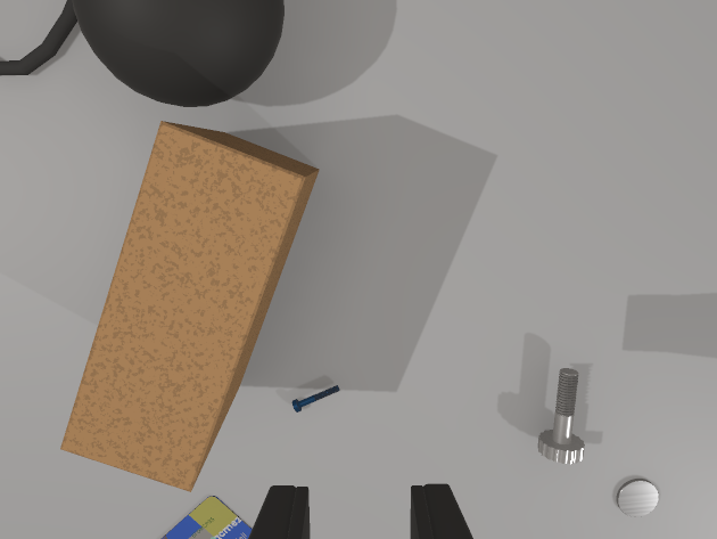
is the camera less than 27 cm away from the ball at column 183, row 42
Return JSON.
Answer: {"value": true}
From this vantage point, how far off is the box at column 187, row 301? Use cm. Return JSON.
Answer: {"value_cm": 15.6}
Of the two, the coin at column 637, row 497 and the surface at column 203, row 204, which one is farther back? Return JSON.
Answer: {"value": "coin at column 637, row 497"}
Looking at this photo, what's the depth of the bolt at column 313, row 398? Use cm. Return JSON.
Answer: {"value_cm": 24.4}
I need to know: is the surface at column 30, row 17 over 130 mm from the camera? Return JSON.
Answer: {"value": true}
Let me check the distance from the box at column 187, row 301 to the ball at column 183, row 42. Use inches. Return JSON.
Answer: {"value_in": 2.9}
